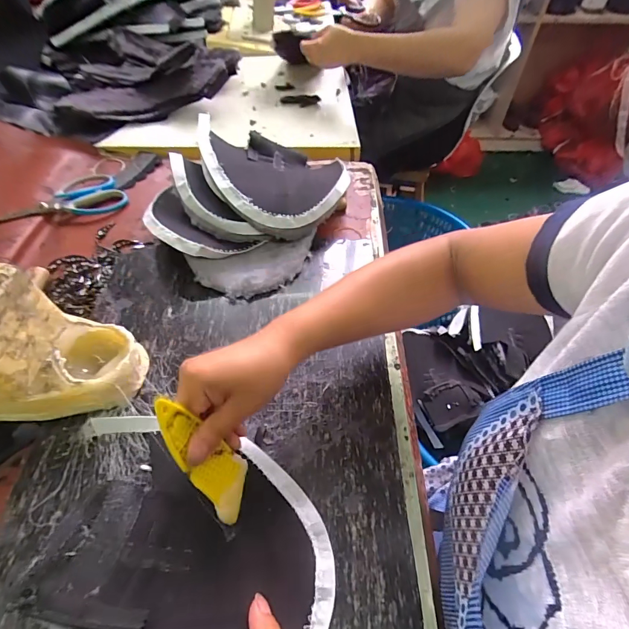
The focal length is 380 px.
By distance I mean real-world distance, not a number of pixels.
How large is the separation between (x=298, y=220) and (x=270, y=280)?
0.312 ft

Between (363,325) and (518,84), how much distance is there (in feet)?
7.484

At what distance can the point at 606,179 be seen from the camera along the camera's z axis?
194.9 centimetres

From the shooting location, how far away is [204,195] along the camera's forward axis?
0.510 meters

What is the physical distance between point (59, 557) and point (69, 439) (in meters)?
0.120

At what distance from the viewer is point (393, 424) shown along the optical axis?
1.231ft

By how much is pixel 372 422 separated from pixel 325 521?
0.341 feet

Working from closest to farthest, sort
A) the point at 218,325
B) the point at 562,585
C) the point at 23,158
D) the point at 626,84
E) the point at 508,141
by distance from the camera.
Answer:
the point at 562,585
the point at 218,325
the point at 23,158
the point at 626,84
the point at 508,141

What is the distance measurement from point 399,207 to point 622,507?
121.9 cm

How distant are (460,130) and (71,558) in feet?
4.049

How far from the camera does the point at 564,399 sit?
0.218 meters

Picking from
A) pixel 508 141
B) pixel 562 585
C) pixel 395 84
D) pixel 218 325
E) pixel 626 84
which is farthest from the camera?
pixel 508 141

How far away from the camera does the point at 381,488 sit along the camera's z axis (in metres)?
0.337

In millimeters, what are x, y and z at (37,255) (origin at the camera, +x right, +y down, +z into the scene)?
(-405, -84, 552)

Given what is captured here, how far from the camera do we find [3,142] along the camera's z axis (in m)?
0.669

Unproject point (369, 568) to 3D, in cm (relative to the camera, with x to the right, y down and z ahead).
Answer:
(4.5, 20.8, 29.8)

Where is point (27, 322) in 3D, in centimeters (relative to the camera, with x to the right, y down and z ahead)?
(-26.9, 0.8, 35.2)

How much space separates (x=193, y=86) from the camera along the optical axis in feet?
2.502

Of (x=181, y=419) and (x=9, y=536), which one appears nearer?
(x=181, y=419)

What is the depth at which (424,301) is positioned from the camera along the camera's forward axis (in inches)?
13.96

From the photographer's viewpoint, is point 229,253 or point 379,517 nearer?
point 379,517

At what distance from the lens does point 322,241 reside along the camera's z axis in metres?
0.547

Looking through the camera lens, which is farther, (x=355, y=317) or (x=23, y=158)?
(x=23, y=158)
